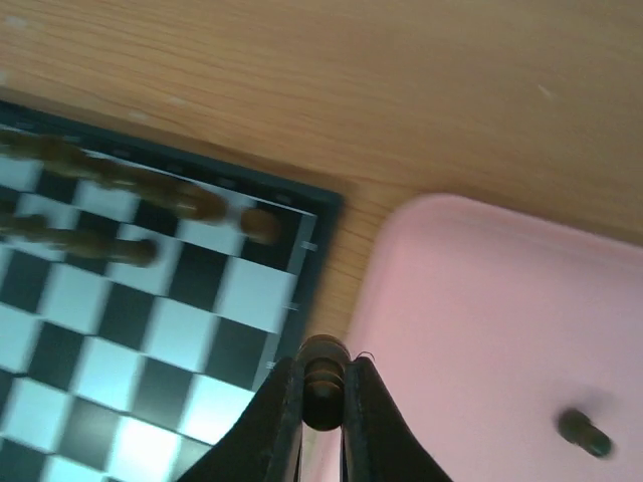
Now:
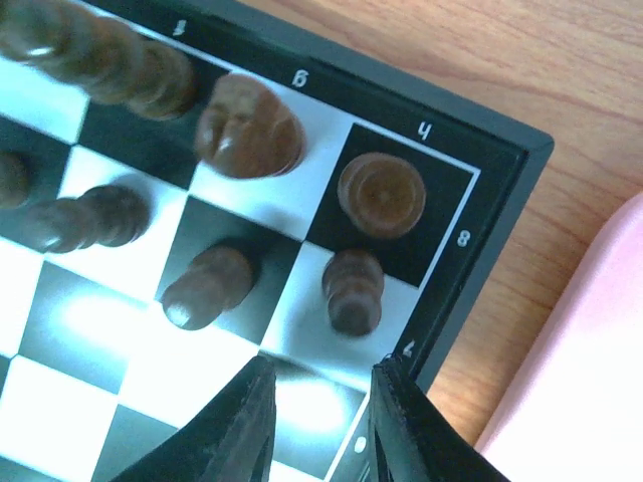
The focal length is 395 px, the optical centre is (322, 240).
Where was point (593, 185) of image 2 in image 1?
[377, 216]
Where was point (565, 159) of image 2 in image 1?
[361, 205]
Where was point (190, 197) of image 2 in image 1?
[174, 239]
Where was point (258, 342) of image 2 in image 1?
[209, 311]
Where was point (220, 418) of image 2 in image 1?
on the gripper
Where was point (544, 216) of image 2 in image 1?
[356, 235]
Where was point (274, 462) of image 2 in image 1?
[221, 383]
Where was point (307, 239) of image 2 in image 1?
[230, 254]
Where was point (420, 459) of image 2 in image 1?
on the gripper
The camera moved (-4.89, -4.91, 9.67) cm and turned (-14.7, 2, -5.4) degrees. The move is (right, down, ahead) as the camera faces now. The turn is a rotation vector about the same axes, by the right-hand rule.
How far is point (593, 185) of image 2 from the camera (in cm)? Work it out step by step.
Same point in image 1: (377, 216)
Lens distortion: small
Without the rotation = (377, 216) rotated by (14.7, -2, 5.4) degrees = (372, 116)
Parallax in x = 372 - 593 = -221 px
Pixels from centre = 372 - 322 = 50 px
Depth = (focal length * move right - pixels from centre * move ahead) / parallax = (395 * (-4.89) - 50 * 9.67) / (-221) = (-1931.55 - 483.5) / (-221) = -2415.05 / (-221) = 10.9 cm
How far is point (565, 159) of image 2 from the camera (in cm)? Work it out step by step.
Same point in image 1: (361, 205)
Lens distortion: small
Without the rotation = (361, 205) rotated by (14.7, -2, 5.4) degrees = (357, 102)
Parallax in x = 357 - 565 = -208 px
Pixels from centre = 357 - 322 = 35 px
Depth = (focal length * move right - pixels from centre * move ahead) / parallax = (395 * (-4.89) - 35 * 9.67) / (-208) = (-1931.55 - 338.45) / (-208) = -2270 / (-208) = 10.9 cm
